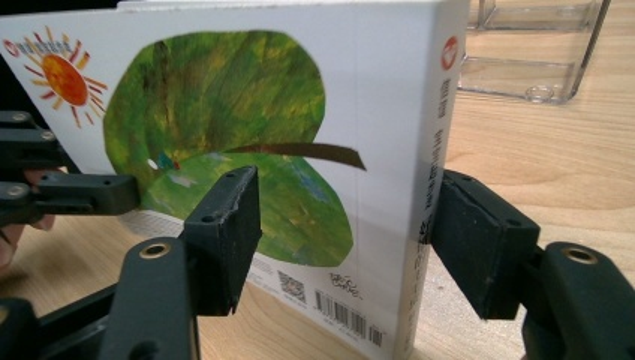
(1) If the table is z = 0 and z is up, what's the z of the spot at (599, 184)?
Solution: approximately 0 mm
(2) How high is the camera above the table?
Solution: approximately 149 mm
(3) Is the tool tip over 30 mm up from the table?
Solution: yes
